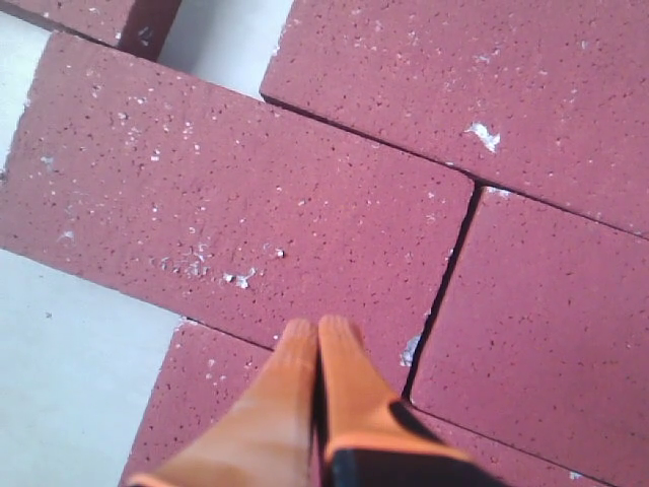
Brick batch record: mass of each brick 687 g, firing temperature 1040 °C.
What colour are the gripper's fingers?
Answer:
Orange, with some black
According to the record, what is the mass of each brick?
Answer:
687 g
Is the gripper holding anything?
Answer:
No, its fingers are closed together with nothing visible between them.
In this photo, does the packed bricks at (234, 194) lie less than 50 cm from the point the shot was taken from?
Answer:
Yes.
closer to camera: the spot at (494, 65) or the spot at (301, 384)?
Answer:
The spot at (301, 384).
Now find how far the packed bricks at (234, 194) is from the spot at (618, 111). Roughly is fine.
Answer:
20 cm.
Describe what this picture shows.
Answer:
A gripper with two closed fingers is seen over several reddish, pitted bricks laid close together on a pale surface.
